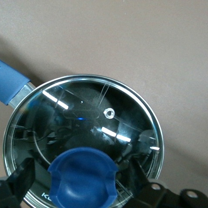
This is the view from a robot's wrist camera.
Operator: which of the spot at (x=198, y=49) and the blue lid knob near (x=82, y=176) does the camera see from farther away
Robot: The spot at (x=198, y=49)
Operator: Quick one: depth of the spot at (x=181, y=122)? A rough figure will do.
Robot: 28 centimeters
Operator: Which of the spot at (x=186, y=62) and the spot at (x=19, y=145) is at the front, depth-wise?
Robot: The spot at (x=19, y=145)
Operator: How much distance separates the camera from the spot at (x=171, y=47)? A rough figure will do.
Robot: 26 centimeters
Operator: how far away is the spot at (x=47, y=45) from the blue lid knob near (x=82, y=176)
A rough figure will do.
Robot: 19 centimeters
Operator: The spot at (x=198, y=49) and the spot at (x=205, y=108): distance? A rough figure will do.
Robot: 9 centimeters
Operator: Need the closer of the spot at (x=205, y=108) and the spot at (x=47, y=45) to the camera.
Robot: The spot at (x=47, y=45)
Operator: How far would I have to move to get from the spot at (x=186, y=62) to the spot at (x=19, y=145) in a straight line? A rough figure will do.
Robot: 26 centimeters
